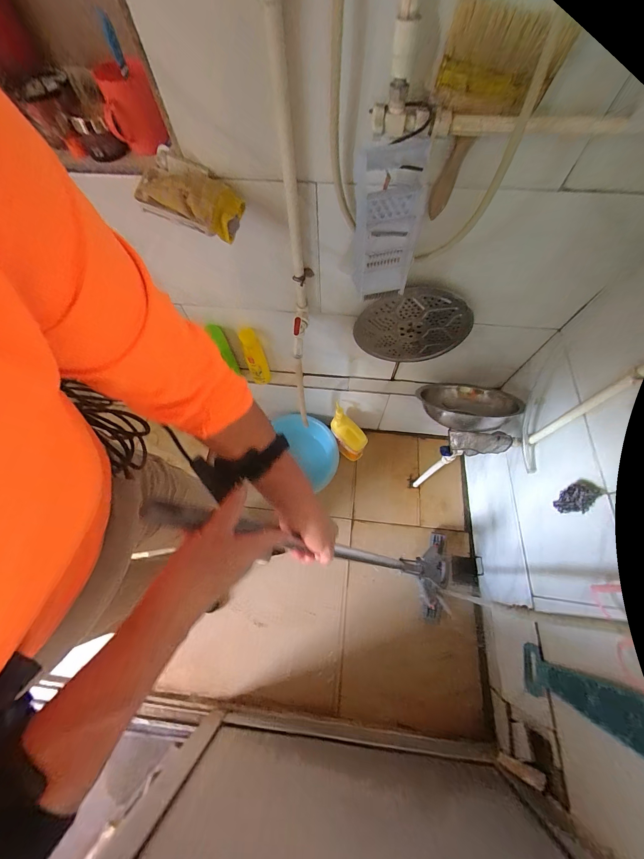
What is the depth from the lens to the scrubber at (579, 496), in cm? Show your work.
Edges: (561, 513), (594, 482)
Real span parallel to the image plane ≈ 9.7 cm
Apparent span = √((594 − 561)² + (513 − 482)²) = 45 px
Focal length ≈ 310 px
Depth = focal length × real span / apparent span = 310 × 9.7 / 45 = 66.8 cm
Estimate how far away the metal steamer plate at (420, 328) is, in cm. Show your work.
Edges: (358, 346), (467, 304)
Real span parallel to the image plane ≈ 29.8 cm
Apparent span = √((467 − 358)² + (346 − 304)²) = 117 px
Depth = focal length × real span / apparent span = 310 × 29.8 / 117 = 79.0 cm
